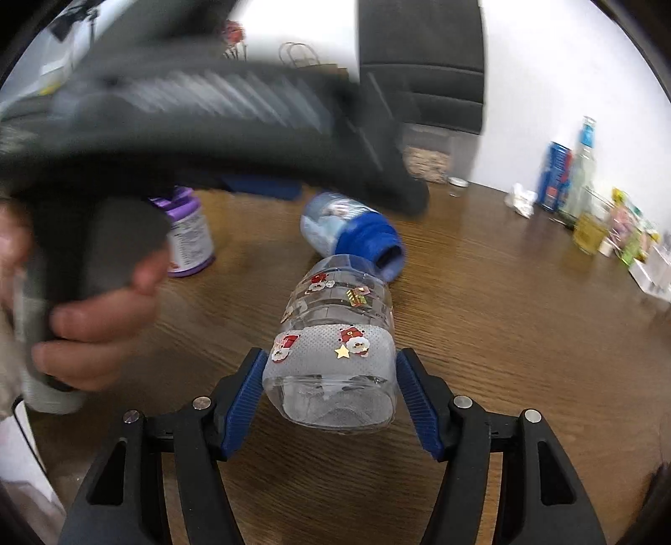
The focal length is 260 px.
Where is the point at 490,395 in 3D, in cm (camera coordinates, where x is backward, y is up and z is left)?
(-14.0, -7.6, -10.9)

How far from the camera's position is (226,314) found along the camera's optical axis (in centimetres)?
20.5

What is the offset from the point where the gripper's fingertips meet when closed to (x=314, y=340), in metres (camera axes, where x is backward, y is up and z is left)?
(0.024, 0.013, 0.008)

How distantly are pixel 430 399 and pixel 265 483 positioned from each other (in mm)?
103

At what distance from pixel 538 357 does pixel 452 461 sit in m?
0.18

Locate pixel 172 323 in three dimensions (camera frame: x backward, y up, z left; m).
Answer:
(-0.196, -0.035, 0.140)

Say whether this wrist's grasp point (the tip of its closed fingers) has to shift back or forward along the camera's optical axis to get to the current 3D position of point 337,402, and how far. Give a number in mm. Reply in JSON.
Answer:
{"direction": "back", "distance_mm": 34}

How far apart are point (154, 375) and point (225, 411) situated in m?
0.14

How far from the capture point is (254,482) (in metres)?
0.11

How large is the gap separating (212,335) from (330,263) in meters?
0.11

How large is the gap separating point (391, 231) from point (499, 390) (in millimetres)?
149

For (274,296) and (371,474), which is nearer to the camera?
(371,474)

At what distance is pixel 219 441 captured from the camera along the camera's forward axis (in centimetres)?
6.0

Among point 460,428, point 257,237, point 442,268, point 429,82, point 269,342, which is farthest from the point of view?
point 429,82

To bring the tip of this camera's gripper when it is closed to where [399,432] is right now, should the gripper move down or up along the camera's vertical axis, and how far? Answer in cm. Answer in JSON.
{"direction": "down", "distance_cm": 5.0}

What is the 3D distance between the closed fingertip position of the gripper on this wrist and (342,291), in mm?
33

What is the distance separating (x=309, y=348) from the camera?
10.2 cm

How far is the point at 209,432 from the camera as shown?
63 millimetres

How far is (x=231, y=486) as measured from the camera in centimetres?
10.2

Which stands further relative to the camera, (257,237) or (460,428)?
(257,237)

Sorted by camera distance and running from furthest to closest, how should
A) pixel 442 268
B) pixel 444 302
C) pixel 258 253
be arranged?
pixel 258 253 > pixel 442 268 > pixel 444 302

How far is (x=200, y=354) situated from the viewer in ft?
0.57

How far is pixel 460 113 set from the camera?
0.34 metres

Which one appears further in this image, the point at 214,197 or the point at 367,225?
the point at 214,197

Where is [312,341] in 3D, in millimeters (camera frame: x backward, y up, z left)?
(-105, -24, 8)

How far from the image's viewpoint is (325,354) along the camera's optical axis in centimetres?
9.9

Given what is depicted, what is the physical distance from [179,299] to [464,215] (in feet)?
1.30
